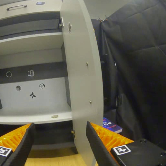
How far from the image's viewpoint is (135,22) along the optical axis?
679 millimetres

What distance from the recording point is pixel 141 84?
0.83 meters

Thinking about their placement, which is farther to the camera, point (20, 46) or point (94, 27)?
point (94, 27)

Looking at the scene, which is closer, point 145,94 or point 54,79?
point 54,79

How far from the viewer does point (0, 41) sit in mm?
319

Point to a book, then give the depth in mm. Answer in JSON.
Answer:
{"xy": [111, 125], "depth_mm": 699}

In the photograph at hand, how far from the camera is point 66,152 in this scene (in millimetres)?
598

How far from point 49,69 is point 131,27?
2.730 ft

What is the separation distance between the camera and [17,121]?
15.72 inches

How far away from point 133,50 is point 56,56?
672 millimetres

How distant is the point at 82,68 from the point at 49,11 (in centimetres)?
40.4

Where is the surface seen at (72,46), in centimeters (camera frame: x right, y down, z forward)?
(-2.8, -13.4, 31.6)

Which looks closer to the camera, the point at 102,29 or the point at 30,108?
the point at 30,108

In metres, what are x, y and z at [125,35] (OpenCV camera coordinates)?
(0.437, -0.502, 0.842)

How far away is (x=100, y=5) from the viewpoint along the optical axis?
3.769 ft

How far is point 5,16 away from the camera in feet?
0.98

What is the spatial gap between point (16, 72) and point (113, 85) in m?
0.98

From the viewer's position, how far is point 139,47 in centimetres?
73.9
